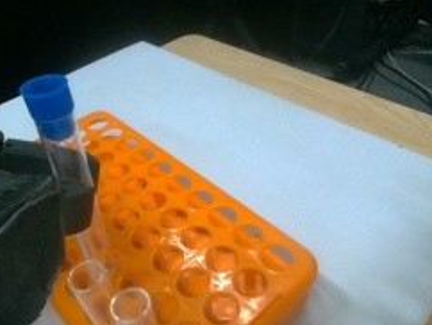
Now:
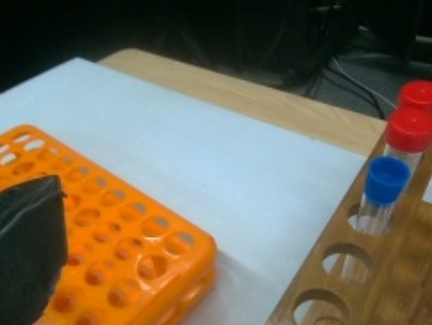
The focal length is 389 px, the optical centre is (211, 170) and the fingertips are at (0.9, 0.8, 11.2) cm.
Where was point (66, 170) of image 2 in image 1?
[147, 164]
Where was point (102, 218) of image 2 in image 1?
[190, 221]
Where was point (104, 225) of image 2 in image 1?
[192, 229]
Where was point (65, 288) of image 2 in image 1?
[157, 296]
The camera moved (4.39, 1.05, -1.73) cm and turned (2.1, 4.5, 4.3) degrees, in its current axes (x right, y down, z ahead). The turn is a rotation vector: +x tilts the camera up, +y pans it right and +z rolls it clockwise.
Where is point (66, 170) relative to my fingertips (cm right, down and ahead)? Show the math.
Same point in image 1: (147, 164)
Lens distortion: small
Without the rotation = (147, 164) rotated by (-2.1, -4.5, -4.3) degrees = (115, 184)
Shift in x = 115 − 66 = 49 px
Pixels from centre = 115 − 211 = -96 px
Depth = (focal length × move right − pixels from centre × move ahead) / shift = (389 × 4.39 − (-96) × (-1.73)) / 49 = (1707.71 − 166.08) / 49 = 1541.63 / 49 = 31.5 cm
Right of the camera = (x − centre x) × depth / focal length = (66 − 211) × 31.5 / 389 = -11.7 cm
Down from the camera = (y − centre y) × depth / focal length = (170 − 170) × 31.5 / 389 = 0.0 cm
From the fingertips = (right, down, depth) − fingertips = (-11.7, 0.0, 31.5) − (0.9, 0.8, 11.2) = (-12.6, -0.8, 20.3) cm
Between the fingers? no
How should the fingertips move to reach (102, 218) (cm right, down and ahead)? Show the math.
Same point in image 1: (190, 221)
Lens distortion: small
Without the rotation = (190, 221) rotated by (-2.1, -4.5, -4.3) degrees = (163, 239)
Shift in x = 163 − 102 = 61 px
Pixels from centre = 163 − 211 = -48 px
Depth = (focal length × move right − pixels from centre × move ahead) / shift = (389 × 4.39 − (-48) × (-1.73)) / 61 = (1707.71 − 83.04) / 61 = 1624.67 / 61 = 26.6 cm
Right of the camera = (x − centre x) × depth / focal length = (102 − 211) × 26.6 / 389 = -7.5 cm
Down from the camera = (y − centre y) × depth / focal length = (218 − 170) × 26.6 / 389 = 3.3 cm
From the fingertips = (right, down, depth) − fingertips = (-7.5, 3.3, 26.6) − (0.9, 0.8, 11.2) = (-8.4, 2.5, 15.4) cm
Between the fingers? no
